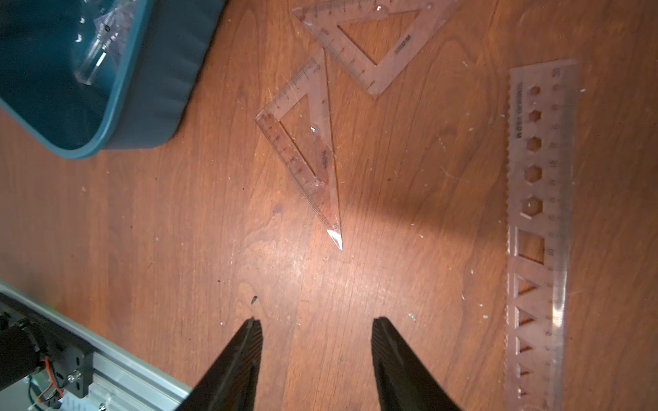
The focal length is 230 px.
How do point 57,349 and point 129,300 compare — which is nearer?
point 129,300

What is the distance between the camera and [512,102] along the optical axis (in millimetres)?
138

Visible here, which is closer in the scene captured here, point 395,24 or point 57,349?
point 395,24

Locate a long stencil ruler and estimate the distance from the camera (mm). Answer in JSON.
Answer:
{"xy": [537, 227], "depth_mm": 143}

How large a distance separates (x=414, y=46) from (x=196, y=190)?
203 millimetres

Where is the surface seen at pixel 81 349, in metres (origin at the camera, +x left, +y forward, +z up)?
(0.286, 0.274, -0.163)

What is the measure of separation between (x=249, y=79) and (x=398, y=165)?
0.13m

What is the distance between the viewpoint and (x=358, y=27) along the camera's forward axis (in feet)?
0.51

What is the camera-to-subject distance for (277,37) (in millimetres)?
172

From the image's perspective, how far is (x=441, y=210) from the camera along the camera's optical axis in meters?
0.16

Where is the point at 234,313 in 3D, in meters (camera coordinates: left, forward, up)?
(0.082, 0.217, -0.097)

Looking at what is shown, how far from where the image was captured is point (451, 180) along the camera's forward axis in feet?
0.50

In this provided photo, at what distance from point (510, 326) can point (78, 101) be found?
15.73 inches

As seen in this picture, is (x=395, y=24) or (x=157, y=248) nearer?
(x=395, y=24)

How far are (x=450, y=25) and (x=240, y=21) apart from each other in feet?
0.49

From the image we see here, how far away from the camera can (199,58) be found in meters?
0.18

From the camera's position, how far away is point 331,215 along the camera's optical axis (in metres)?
0.18

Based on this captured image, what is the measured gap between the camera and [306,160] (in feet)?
0.58
